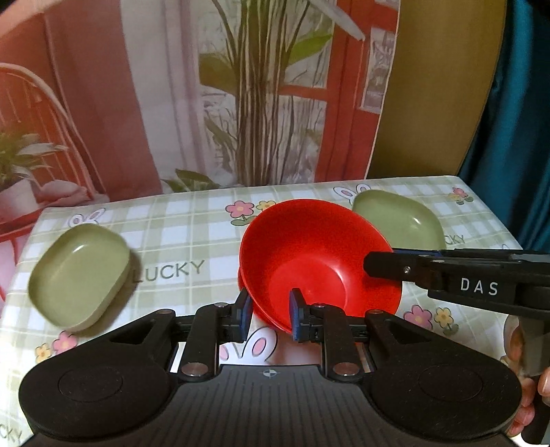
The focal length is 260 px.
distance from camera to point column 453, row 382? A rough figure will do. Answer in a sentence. Its depth is about 4 centimetres.
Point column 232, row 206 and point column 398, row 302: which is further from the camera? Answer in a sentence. My answer is point column 232, row 206.
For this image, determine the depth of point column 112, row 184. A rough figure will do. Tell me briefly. Close to 39 centimetres.
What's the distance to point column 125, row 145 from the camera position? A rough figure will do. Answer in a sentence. The depth is 34 centimetres.
